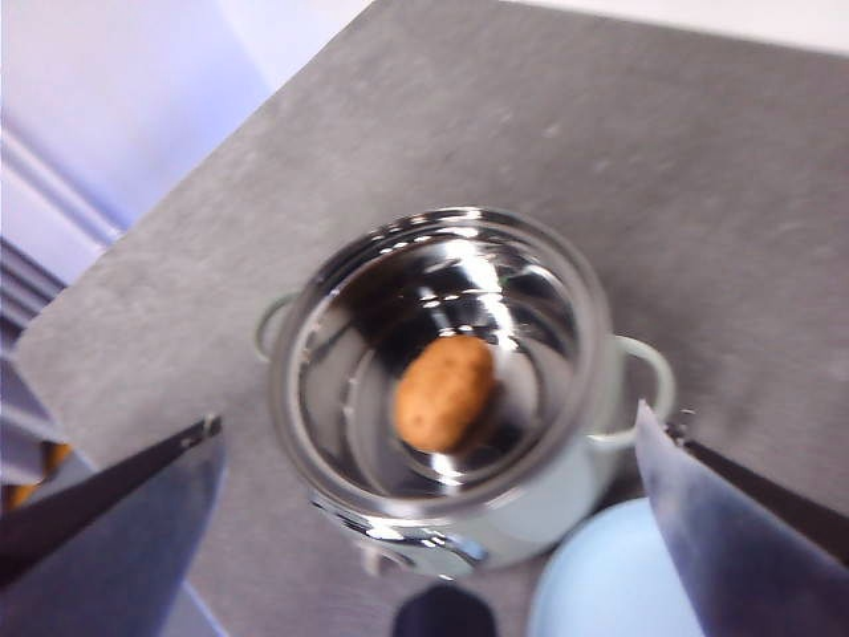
Operator: With the camera looking straight north, which compass direction, west or east, leads from the steamer toward the potato?
Robot: east
Operator: If you average the pixel positions of the potato and the steamer, is the result to the right or left of the steamer?
Robot: right
